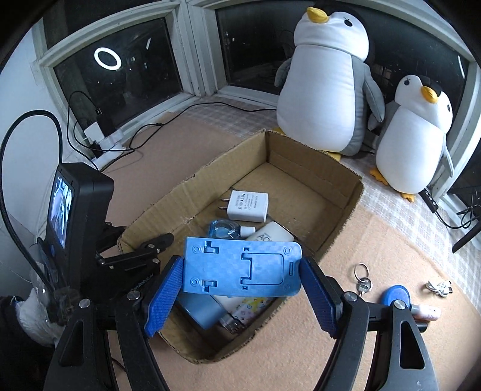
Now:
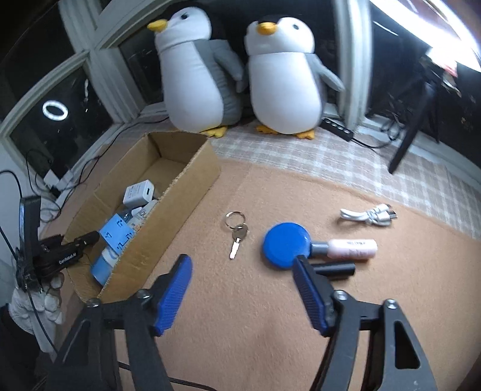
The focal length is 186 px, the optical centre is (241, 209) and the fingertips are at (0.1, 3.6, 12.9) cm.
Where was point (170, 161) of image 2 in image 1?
[281, 173]
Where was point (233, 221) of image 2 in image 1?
[359, 273]
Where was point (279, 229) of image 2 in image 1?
[395, 291]
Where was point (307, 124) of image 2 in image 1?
[415, 190]
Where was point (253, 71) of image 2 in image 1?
[398, 122]
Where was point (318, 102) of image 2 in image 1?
[431, 176]
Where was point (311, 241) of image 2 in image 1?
[410, 304]
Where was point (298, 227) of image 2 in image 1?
[405, 291]
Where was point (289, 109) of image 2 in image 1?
[413, 173]
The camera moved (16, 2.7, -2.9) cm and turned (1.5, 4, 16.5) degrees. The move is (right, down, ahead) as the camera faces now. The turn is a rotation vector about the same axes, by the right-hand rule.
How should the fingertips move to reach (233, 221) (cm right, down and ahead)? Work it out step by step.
Match in image 1: (359, 273)
Lens distortion: too large to triangulate
Depth by eye: about 22.6 cm
Right of the camera = (x - centre x) * depth / focal length = (233 - 241) * 22.6 / 186 = -1.0 cm
Down from the camera = (y - centre y) * depth / focal length = (221 - 209) * 22.6 / 186 = 1.5 cm
From the fingertips = (right, down, depth) - fingertips = (-1.0, 1.5, 22.6) - (0.1, 3.6, 12.9) = (-1.1, -2.1, 9.7) cm
Between the fingers? no
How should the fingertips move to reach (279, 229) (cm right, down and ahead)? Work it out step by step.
Match in image 1: (395, 291)
Lens distortion: too large to triangulate
Depth by eye: about 19.2 cm
Right of the camera: about 4.0 cm
Down from the camera: about 2.2 cm
From the fingertips = (right, down, depth) - fingertips = (4.0, 2.2, 19.2) - (0.1, 3.6, 12.9) = (3.9, -1.4, 6.3) cm
Between the fingers? no
